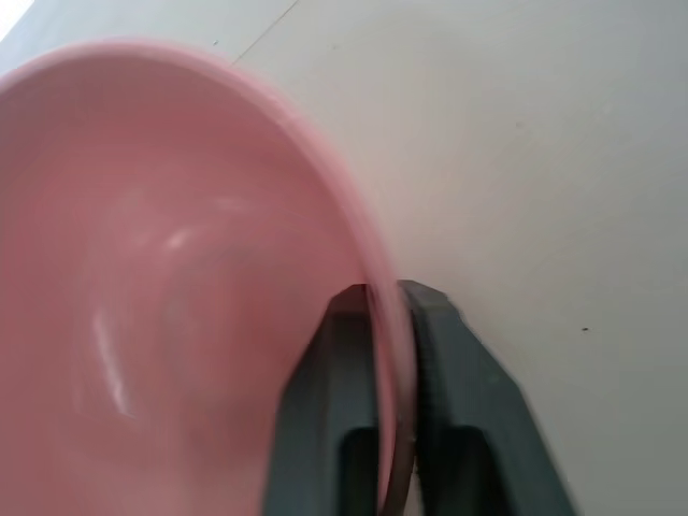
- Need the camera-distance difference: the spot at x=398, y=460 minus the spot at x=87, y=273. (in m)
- approximately -0.058 metres
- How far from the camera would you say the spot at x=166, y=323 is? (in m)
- approximately 0.126 metres
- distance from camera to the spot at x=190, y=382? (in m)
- approximately 0.123 metres
